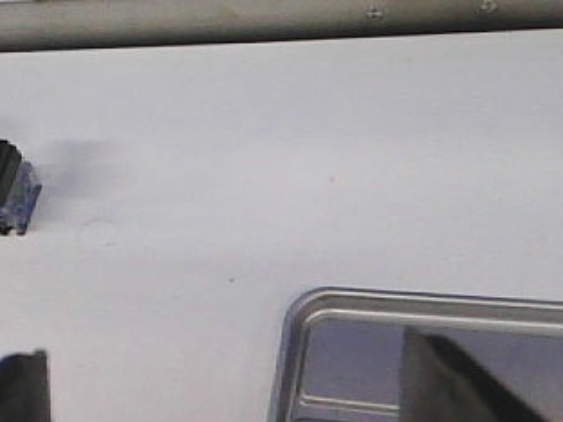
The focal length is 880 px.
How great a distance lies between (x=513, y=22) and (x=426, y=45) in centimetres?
4.2

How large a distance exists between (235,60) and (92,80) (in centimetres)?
8.0

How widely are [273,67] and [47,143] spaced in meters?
0.125

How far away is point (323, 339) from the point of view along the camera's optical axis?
362mm

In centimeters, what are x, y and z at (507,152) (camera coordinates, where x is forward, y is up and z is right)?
(39.6, 2.6, 9.9)

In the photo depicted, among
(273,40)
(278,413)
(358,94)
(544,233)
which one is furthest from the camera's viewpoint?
(273,40)

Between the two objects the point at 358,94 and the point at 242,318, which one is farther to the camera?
the point at 358,94

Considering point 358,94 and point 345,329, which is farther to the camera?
point 358,94

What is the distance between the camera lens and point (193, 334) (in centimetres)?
37.5

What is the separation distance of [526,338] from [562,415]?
0.031m

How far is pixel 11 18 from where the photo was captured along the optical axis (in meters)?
0.488

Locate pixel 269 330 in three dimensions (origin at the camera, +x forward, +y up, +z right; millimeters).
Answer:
(370, -50, -5)

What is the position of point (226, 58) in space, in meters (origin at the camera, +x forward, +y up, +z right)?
(0.465, 0.081, -0.029)

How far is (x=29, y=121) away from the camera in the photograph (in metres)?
0.467

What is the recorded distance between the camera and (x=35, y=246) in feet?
1.371

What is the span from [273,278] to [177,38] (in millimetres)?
168

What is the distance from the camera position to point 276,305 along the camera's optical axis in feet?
1.233

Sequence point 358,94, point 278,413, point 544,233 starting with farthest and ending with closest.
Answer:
point 358,94 → point 544,233 → point 278,413

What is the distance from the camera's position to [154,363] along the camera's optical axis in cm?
37.1

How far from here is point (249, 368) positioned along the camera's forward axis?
0.362 m

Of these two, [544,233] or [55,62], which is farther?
[55,62]

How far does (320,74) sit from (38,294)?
17.5cm

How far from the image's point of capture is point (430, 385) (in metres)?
0.102
